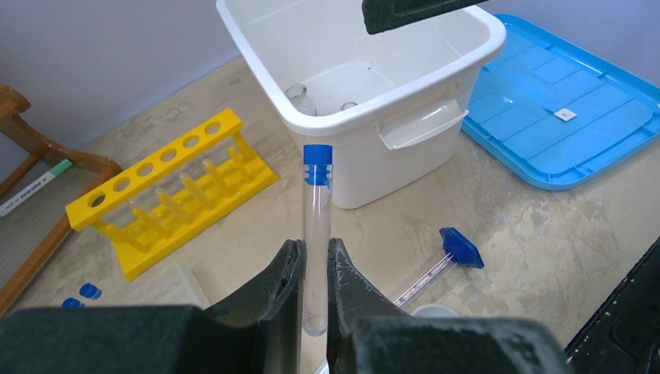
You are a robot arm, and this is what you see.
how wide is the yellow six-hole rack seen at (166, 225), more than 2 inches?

Yep.

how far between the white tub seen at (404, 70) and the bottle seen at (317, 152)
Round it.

About 17 inches.

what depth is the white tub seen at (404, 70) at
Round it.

About 21 inches.

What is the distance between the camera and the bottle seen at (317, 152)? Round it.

About 6 inches.

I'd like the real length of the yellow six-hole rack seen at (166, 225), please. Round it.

About 8 inches.

